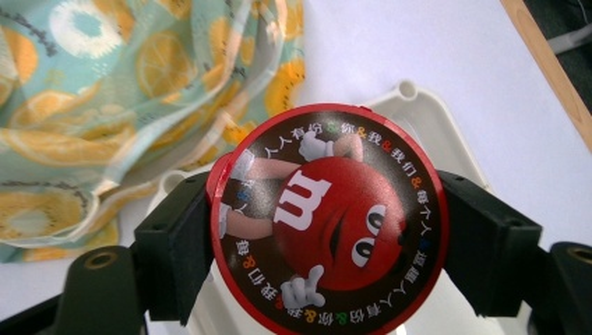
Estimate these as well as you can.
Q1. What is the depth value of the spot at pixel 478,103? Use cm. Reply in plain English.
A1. Its depth is about 27.3 centimeters.

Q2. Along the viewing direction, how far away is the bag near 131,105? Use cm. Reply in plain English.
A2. The camera is 17.6 centimeters from the bag near 131,105.

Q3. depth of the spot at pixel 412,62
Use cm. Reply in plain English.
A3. 26.5 centimeters from the camera.

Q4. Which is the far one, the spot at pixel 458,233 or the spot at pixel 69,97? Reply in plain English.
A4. That's the spot at pixel 69,97.

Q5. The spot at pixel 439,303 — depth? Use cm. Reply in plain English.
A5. The spot at pixel 439,303 sits about 22.3 centimeters away.

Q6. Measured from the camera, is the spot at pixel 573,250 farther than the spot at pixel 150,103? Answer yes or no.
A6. No

